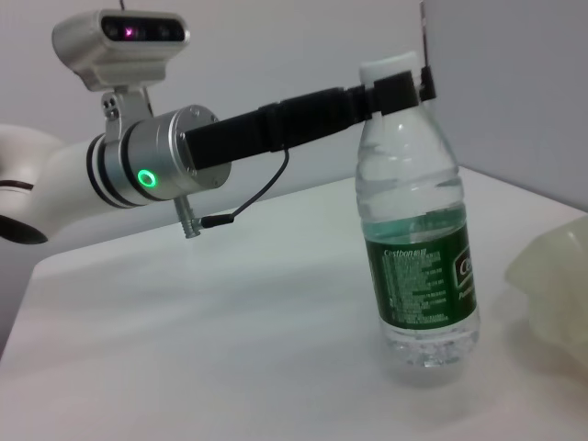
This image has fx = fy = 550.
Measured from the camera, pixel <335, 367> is 42 cm away.
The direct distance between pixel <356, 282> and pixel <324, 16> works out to 41 cm.
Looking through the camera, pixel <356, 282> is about 54 cm away.
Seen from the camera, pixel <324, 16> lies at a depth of 76 cm.
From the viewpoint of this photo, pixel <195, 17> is 72 cm away.
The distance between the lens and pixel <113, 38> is 34 cm.
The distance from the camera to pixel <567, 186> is 62 cm.
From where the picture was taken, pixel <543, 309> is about 38 cm away.
